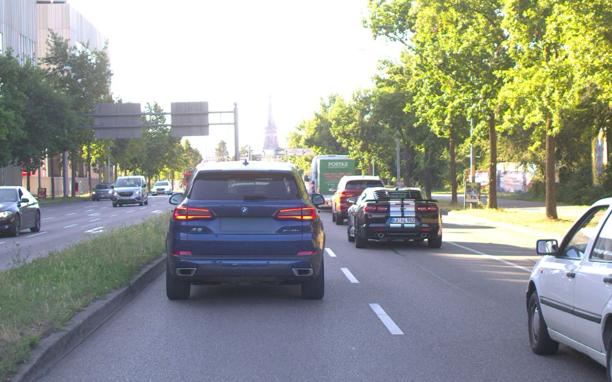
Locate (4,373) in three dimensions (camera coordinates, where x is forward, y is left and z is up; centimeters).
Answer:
(861, 214, -129)

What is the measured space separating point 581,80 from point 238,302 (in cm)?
1762

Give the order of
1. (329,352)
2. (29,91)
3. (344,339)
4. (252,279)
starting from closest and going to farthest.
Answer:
(329,352)
(344,339)
(252,279)
(29,91)

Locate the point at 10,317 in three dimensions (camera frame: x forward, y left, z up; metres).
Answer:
(11.31, 2.74, -1.17)

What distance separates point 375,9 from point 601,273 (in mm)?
40937

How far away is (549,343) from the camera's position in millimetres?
10189

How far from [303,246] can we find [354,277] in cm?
516

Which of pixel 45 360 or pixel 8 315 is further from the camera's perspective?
pixel 8 315

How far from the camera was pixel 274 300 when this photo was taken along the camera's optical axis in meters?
15.3

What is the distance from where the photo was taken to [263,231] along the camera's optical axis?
13.9 m

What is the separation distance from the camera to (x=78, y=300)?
42.2 ft

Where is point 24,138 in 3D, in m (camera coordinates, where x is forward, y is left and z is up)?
(76.39, 17.67, 3.26)

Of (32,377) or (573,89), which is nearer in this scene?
(32,377)

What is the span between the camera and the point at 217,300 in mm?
15512

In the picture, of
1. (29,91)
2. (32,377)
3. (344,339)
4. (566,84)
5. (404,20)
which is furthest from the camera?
(29,91)

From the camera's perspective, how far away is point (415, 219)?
25.5 m

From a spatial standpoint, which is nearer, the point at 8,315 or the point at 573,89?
the point at 8,315

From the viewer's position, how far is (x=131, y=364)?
10.1m

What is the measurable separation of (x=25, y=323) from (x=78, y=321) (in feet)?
2.00

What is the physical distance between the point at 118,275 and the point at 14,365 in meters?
6.95

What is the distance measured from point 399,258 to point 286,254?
384 inches

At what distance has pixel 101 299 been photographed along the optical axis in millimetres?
13428

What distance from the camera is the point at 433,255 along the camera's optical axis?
963 inches
